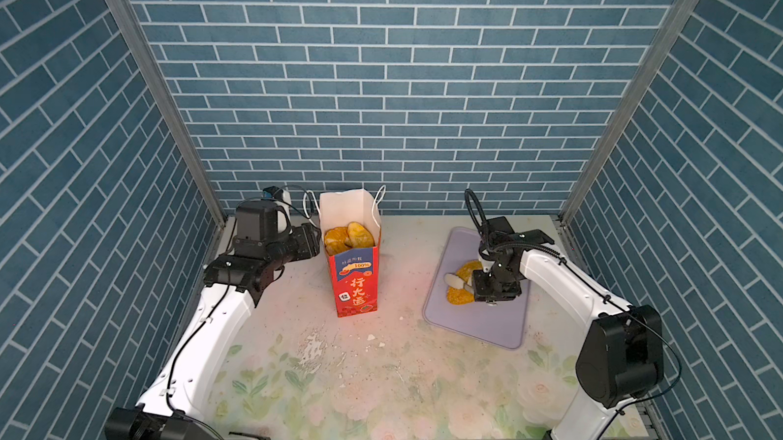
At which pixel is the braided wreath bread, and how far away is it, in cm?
(334, 244), 96.8 cm
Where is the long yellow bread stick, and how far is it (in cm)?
(358, 236), 98.7 cm
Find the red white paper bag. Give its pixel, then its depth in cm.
(349, 222), 102.8 cm
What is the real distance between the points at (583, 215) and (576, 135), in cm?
28.8
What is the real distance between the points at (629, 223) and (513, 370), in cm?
50.5
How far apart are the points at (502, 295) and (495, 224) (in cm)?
16.8
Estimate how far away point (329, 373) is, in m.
0.900
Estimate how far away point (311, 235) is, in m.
0.706
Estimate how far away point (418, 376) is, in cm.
89.2
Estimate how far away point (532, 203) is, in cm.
126.2
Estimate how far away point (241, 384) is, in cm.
88.4
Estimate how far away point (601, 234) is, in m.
1.095
